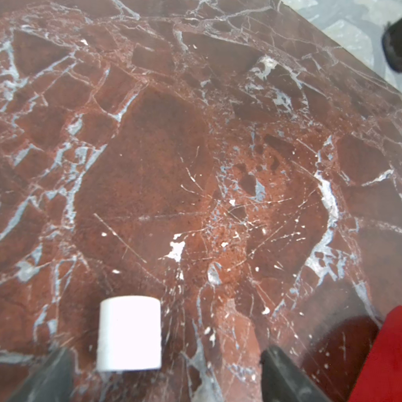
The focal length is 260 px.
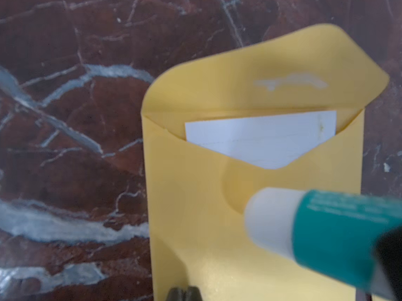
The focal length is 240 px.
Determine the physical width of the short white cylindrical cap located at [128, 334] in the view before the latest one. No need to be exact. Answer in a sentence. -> For the short white cylindrical cap located at [128, 334] in the view before the latest one, the width is 2 cm.
